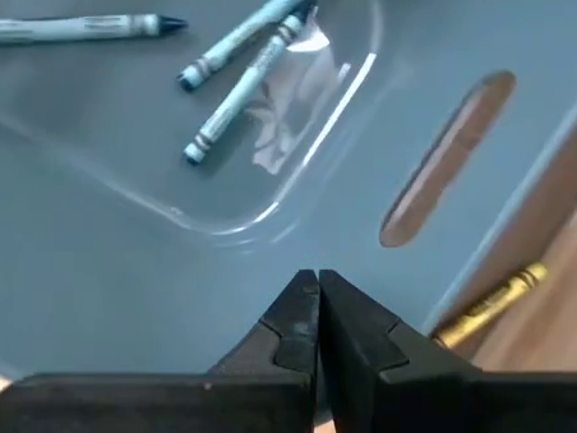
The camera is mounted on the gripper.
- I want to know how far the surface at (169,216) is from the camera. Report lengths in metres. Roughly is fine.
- about 0.19 m
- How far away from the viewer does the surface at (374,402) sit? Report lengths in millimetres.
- about 62 mm
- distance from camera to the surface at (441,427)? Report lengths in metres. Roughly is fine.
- about 0.04 m
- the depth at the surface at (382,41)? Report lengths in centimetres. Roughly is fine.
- about 19 cm
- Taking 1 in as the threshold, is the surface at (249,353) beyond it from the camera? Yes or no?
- yes
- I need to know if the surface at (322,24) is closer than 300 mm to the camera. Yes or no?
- yes
